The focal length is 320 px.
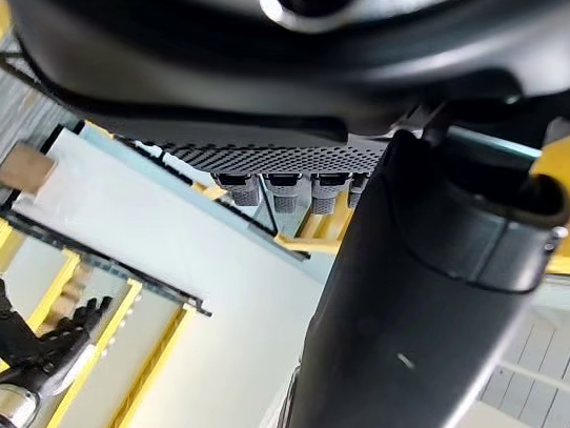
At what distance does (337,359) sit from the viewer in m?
0.071

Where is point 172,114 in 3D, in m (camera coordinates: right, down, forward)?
(-0.019, -0.017, 0.058)

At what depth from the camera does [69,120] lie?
223.3 centimetres

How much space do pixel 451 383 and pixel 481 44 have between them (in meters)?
0.062

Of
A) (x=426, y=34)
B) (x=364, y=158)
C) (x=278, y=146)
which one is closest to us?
(x=426, y=34)

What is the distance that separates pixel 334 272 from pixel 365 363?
21 millimetres

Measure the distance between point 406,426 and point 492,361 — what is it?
2.5 centimetres

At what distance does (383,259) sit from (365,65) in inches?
1.35

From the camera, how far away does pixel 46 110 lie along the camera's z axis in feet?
6.296

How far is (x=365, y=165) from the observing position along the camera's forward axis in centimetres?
9.7

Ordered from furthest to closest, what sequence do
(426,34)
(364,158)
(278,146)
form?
(364,158)
(278,146)
(426,34)

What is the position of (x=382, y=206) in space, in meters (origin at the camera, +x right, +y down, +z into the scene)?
(0.019, -0.001, 0.060)

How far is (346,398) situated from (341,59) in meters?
0.070

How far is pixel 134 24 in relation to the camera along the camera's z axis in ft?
0.157

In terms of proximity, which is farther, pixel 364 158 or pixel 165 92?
pixel 364 158

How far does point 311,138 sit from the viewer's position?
0.205 feet

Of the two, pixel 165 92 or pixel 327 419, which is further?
pixel 327 419

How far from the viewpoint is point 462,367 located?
2.37 inches

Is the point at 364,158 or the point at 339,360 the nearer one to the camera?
the point at 339,360

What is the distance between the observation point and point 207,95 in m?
0.053

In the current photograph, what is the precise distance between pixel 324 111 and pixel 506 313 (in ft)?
0.165

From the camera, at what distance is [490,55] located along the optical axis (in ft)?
0.141

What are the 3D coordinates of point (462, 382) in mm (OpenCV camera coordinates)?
(37, 35, 61)
